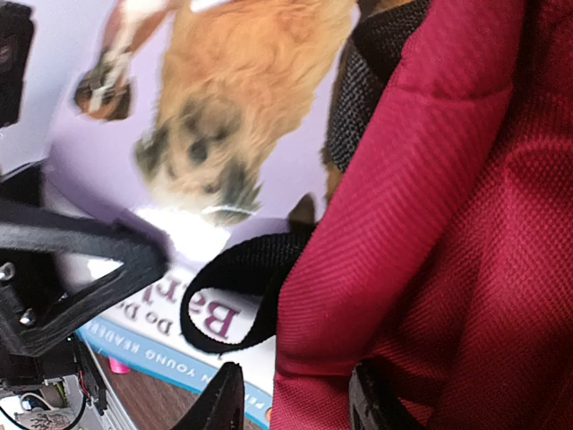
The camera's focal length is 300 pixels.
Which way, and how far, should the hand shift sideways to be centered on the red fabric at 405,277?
Right: 2.4 cm

